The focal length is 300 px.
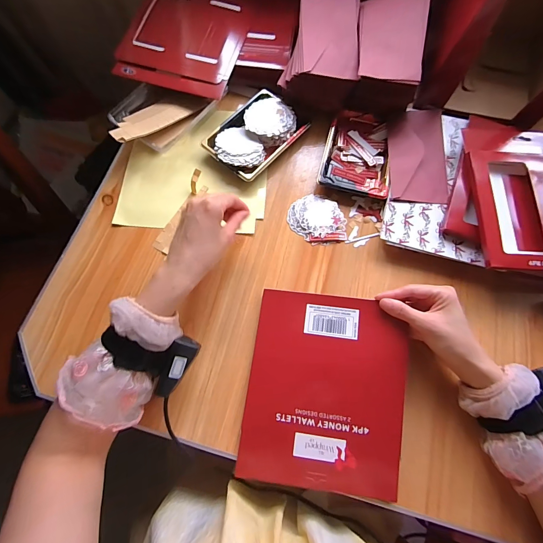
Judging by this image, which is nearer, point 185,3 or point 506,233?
point 506,233

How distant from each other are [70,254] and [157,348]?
23.6 centimetres

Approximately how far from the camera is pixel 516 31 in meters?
0.630

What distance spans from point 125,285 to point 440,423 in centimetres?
46.6

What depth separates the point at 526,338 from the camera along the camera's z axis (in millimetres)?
427

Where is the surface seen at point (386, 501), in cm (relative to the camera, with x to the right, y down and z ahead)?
(13.5, 27.2, 35.5)

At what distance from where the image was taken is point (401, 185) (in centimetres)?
46.7

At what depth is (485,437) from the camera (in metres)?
0.368

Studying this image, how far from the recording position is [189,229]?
35.7 centimetres

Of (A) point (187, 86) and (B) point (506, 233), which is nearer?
(B) point (506, 233)

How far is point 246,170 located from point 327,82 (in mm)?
191

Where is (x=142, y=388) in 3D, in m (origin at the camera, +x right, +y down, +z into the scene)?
(-0.147, 0.133, 0.343)

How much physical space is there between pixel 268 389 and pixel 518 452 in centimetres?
27.8

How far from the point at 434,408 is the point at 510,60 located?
74.8 cm

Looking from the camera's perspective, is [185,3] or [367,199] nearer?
[367,199]

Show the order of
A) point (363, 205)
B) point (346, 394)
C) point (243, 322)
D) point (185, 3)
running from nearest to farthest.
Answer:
1. point (346, 394)
2. point (243, 322)
3. point (363, 205)
4. point (185, 3)

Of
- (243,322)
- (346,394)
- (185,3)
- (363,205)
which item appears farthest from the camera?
(185,3)

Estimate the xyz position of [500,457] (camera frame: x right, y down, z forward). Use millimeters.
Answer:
(258, 209, 338)

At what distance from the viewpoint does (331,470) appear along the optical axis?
0.360 meters

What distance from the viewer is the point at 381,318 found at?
399mm

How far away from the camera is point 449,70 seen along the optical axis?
18.83 inches

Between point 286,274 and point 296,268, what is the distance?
19 mm

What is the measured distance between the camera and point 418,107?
0.554 meters
